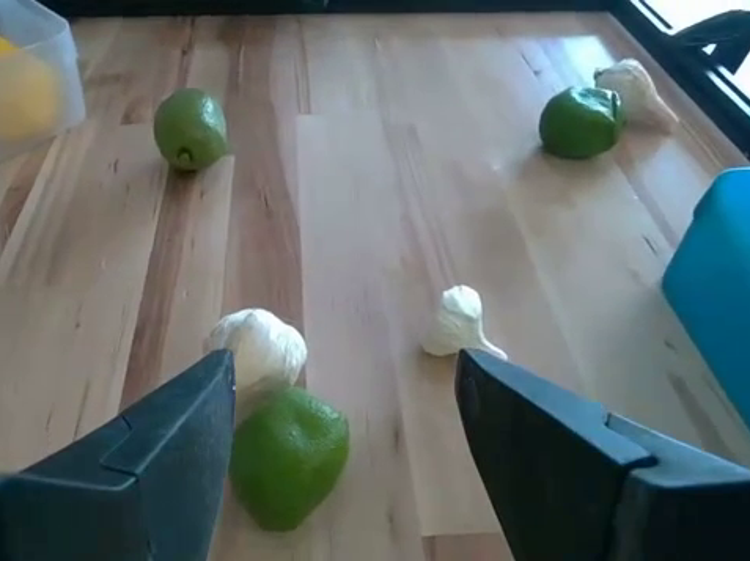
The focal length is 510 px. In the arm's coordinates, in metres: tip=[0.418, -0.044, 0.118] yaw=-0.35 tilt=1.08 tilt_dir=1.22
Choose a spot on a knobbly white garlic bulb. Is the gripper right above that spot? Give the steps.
Knobbly white garlic bulb: pixel (260, 346)
Going straight down, the gripper lands at: (331, 535)
Gap right in the picture ≈ -0.031 m
Gap up in the picture ≈ 0.063 m
Picture right, in the arm's axes = (cos(yaw), sin(yaw)) = (cos(-0.35), sin(-0.35)) = (0.939, -0.343)
Picture up, in the arm's axes = (-sin(yaw), cos(yaw)) = (0.343, 0.939)
Move = gap right × picture right + gap up × picture up = -0.031 × (0.939, -0.343) + 0.063 × (0.343, 0.939) = (-0.007, 0.070) m
New position = tip + move = (0.418, -0.044) + (-0.007, 0.070) = (0.411, 0.026) m
Distance to move = √((-0.007)² + 0.070²) = 0.070 m
Lined up (within 0.02 m)? 0.070 ≥ 0.02, so no
